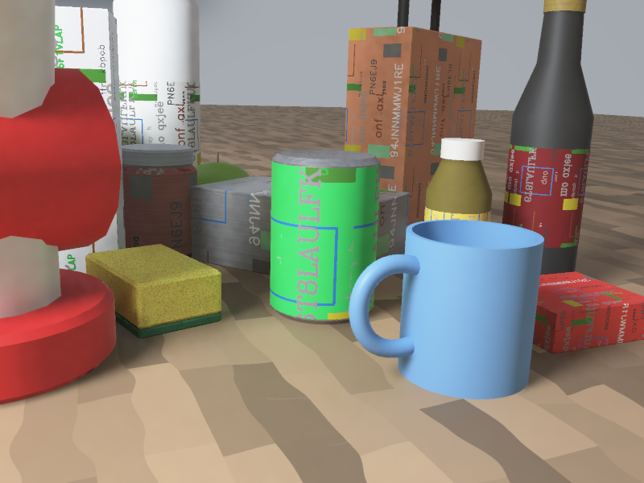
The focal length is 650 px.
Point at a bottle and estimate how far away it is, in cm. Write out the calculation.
Location: (552, 141)
Edges: (511, 131), (590, 140)
Apparent span = √((590 - 511)² + (140 - 131)²) = 80 px
True span ≈ 5.8 cm
Distance from the camera = focal length · true span / apparent span = 650 · 5.8 / 80 = 47.1 cm
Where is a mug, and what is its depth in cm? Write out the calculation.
Location: (459, 307)
Edges: (351, 296), (535, 316)
Apparent span = √((535 - 351)² + (316 - 296)²) = 185 px
True span ≈ 9.8 cm
Distance from the camera = focal length · true span / apparent span = 650 · 9.8 / 185 = 34.4 cm
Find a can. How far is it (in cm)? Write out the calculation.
Location: (321, 231)
Edges: (270, 236), (376, 237)
Apparent span = √((376 - 270)² + (237 - 236)²) = 106 px
True span ≈ 7.1 cm
Distance from the camera = focal length · true span / apparent span = 650 · 7.1 / 106 = 43.5 cm
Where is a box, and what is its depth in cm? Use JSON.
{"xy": [585, 313], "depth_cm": 40.1}
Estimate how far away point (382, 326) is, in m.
0.436
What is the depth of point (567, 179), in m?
0.490
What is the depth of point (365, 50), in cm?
60.0
